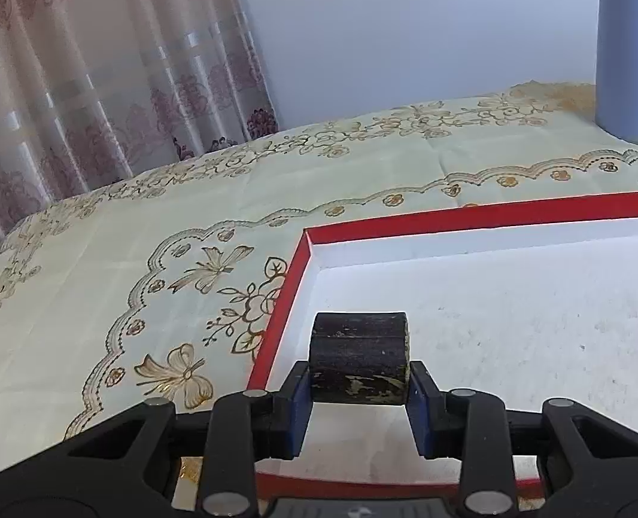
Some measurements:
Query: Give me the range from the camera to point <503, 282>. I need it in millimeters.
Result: 265 mm or so.
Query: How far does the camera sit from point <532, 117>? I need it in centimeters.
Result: It's 47.2 cm away.
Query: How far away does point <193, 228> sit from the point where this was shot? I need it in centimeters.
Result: The depth is 44.5 cm.
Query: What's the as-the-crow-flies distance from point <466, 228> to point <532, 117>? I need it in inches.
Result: The distance is about 11.0 in.
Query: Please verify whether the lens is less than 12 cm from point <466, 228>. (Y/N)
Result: N.
